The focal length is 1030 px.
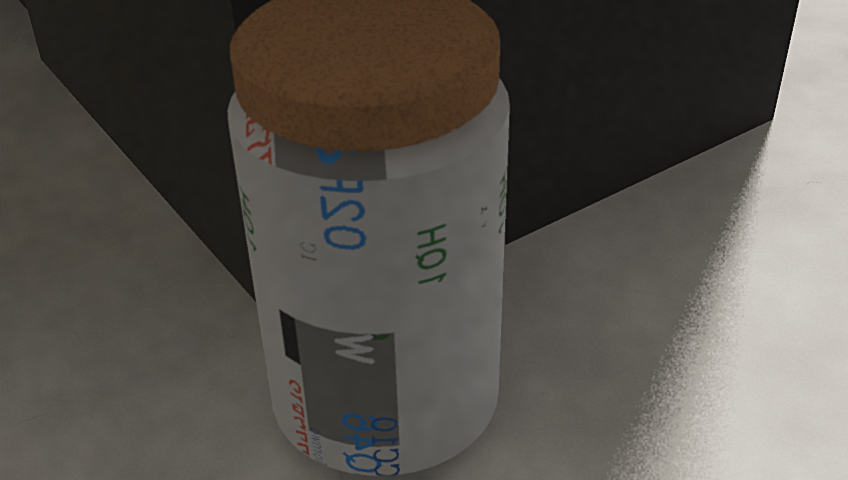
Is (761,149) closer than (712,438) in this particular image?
No

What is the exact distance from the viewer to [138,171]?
1.454 feet

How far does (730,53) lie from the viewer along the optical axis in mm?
422

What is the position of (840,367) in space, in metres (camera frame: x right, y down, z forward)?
(0.139, 0.042, 0.343)

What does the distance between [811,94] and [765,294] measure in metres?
0.154

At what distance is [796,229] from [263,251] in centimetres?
23.1

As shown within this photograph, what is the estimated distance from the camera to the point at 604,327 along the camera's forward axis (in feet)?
1.182

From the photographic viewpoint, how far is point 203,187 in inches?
14.60

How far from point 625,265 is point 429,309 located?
5.57 inches

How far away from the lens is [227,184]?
0.347 meters

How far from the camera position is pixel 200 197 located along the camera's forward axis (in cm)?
37.8

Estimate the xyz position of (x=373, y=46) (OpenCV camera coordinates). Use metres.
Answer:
(-0.012, -0.047, 0.248)

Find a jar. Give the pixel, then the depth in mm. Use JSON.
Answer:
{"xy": [374, 222], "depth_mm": 246}

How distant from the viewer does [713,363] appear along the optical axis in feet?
1.133

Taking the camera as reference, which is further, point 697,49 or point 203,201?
point 697,49

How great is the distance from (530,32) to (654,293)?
10.5cm

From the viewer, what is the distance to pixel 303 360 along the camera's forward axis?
28.2 centimetres

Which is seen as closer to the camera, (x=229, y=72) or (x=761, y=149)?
(x=229, y=72)
